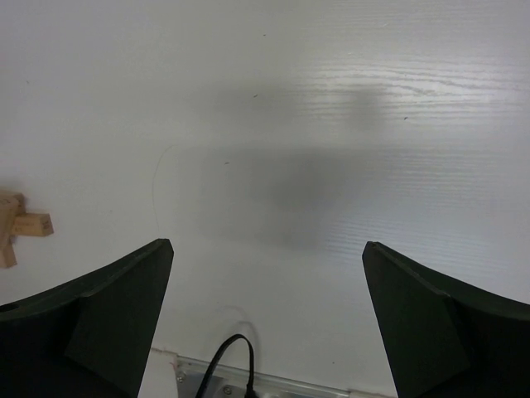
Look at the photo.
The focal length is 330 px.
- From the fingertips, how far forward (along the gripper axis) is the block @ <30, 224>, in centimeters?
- 15 cm.
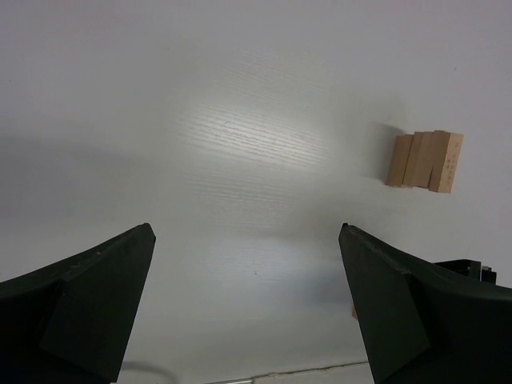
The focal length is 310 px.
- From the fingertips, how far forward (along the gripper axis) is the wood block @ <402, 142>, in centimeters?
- 26 cm.
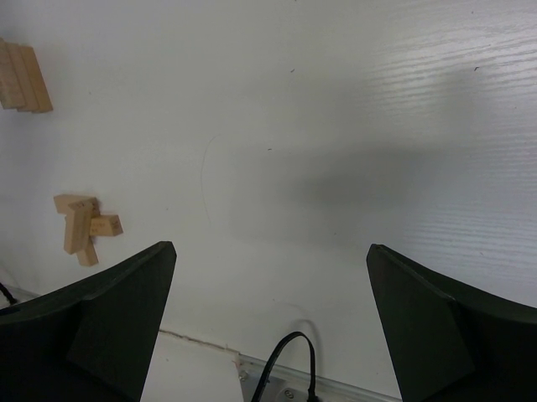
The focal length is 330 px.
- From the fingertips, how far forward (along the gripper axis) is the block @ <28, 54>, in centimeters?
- 32 cm.
